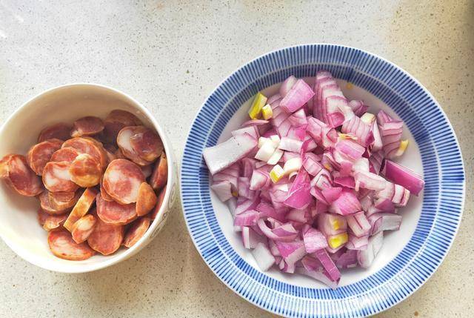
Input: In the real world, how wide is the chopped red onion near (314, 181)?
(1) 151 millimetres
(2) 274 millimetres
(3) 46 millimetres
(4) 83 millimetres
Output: 1
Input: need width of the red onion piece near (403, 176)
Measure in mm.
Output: 13 millimetres
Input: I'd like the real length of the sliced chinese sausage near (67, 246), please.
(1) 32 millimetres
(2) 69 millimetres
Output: 1
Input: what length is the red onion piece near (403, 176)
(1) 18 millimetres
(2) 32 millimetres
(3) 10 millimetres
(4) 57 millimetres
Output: 2
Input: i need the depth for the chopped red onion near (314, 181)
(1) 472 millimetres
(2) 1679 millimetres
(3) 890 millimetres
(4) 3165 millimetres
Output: 1
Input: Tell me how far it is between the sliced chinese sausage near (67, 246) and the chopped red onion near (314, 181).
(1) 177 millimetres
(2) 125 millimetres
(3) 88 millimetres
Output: 1
